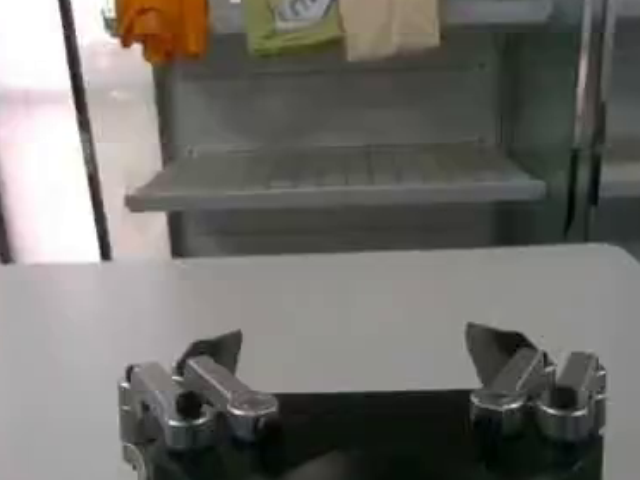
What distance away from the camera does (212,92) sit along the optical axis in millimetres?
1526

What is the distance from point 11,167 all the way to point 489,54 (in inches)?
60.66

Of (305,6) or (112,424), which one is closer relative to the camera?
(112,424)

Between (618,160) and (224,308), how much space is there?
1136 mm

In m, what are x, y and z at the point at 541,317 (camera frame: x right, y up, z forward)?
(0.203, -0.071, 0.517)

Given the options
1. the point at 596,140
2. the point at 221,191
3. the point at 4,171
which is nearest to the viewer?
the point at 596,140

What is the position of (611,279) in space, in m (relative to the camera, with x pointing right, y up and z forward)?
(0.306, -0.041, 0.584)

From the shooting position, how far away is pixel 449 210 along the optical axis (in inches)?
61.35

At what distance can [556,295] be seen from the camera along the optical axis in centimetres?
55.7

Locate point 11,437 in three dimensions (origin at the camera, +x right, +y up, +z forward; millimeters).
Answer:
(-210, -134, 398)

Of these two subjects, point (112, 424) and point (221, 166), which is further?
point (221, 166)

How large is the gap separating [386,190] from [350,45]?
0.991 feet

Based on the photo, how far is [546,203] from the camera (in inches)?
48.33

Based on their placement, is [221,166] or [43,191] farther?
[43,191]

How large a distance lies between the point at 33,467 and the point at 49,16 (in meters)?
1.701

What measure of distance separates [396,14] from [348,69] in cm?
40.0

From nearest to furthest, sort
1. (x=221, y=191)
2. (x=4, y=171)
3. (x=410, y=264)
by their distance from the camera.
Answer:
1. (x=410, y=264)
2. (x=221, y=191)
3. (x=4, y=171)

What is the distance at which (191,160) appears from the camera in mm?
1507

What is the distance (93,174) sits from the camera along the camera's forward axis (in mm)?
1117

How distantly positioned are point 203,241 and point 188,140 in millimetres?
286

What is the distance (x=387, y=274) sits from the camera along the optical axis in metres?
0.628

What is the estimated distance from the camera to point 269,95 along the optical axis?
4.983ft

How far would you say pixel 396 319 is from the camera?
52.8cm
